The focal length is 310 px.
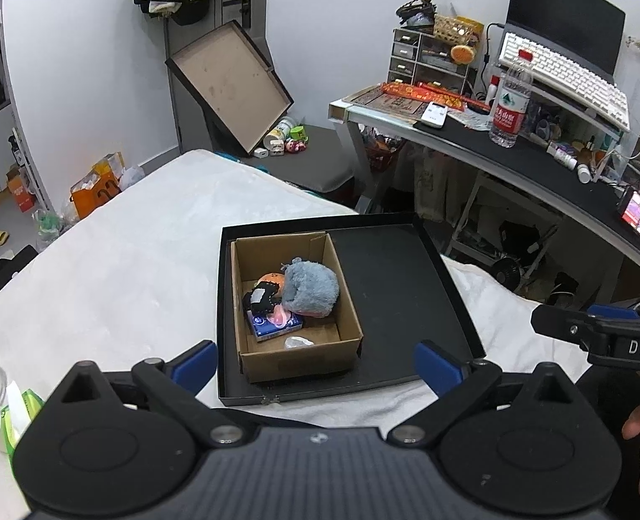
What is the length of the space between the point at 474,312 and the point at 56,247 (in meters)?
0.94

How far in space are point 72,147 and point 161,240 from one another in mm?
1161

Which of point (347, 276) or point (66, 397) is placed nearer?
point (66, 397)

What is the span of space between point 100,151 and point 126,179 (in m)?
0.23

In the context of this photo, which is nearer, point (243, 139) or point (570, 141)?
point (570, 141)

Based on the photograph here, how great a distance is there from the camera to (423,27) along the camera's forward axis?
0.62 meters

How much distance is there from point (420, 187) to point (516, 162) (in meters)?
0.41

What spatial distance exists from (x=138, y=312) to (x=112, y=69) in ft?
4.72

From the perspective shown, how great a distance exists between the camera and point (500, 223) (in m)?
0.91

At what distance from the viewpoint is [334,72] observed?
97.0 cm

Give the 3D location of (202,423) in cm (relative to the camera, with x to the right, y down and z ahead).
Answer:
(-2.6, 3.6, 5.9)

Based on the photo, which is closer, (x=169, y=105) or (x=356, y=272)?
(x=356, y=272)

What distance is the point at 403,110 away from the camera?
585mm

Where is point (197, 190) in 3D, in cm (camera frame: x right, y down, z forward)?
(-30.5, -17.4, 72.1)

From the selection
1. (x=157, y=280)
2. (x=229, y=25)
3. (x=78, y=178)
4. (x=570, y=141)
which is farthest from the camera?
(x=78, y=178)

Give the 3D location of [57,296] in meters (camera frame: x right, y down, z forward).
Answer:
(-0.544, 0.071, 0.468)

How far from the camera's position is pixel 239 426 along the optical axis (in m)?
0.06

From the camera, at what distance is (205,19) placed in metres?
1.06

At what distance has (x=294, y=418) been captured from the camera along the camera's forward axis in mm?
368

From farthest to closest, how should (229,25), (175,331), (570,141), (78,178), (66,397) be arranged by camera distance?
(78,178), (229,25), (570,141), (175,331), (66,397)

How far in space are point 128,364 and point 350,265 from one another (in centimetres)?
41.9

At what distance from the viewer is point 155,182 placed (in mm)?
747

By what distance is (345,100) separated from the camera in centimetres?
59.8
